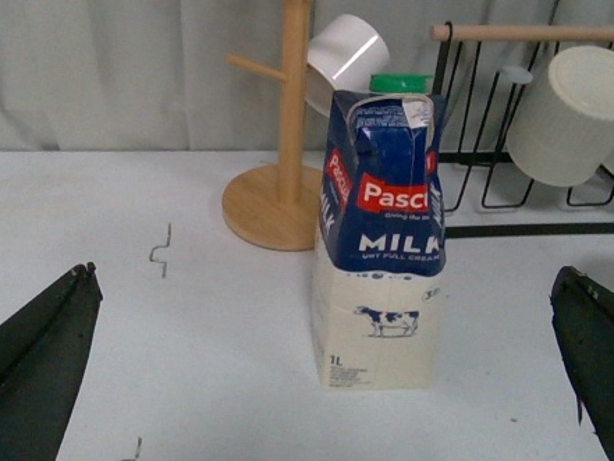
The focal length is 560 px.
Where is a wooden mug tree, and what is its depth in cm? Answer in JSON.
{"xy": [272, 201], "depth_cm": 52.4}
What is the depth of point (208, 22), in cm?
51.1
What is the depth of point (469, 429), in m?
0.34
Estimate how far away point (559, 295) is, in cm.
9.9
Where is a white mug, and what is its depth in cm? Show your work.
Pixel: (350, 50)
Edge pixels: (307, 94), (375, 32)
Size in pixels = √((375 - 307)² + (94 - 32)²) = 92 px
True size ≈ 7.7 cm
Depth = focal length × true size / size in pixels = 560 × 7.7 / 92 = 46.9 cm
